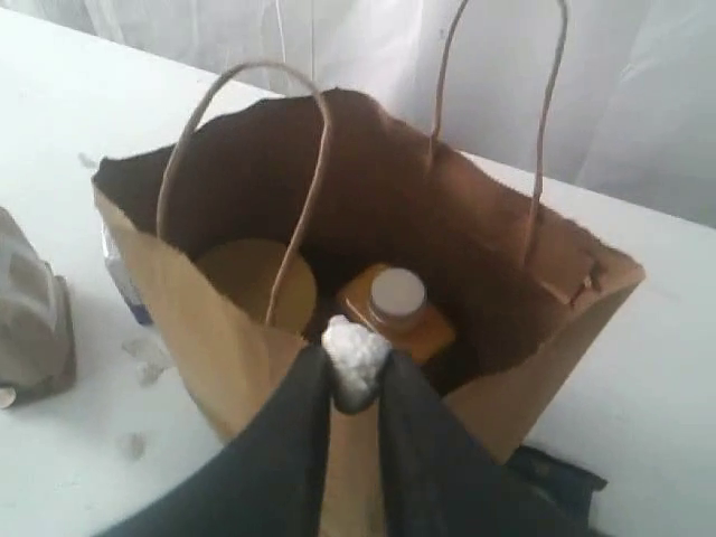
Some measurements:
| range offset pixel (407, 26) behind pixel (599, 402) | 7.2 inches |
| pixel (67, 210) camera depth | 24.5 inches |
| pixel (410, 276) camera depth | 14.8 inches |
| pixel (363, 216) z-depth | 16.6 inches |
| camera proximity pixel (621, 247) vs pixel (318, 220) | pixel (318, 220) |
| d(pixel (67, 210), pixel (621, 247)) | 24.0 inches |
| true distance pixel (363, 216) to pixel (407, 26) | 13.9 inches |
